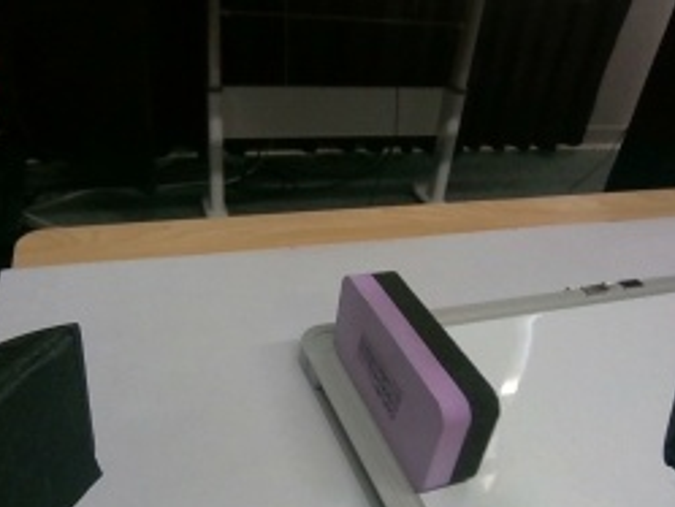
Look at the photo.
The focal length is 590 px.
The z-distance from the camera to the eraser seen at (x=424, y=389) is 23.7 cm.
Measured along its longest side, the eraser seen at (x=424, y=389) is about 10.9 cm.
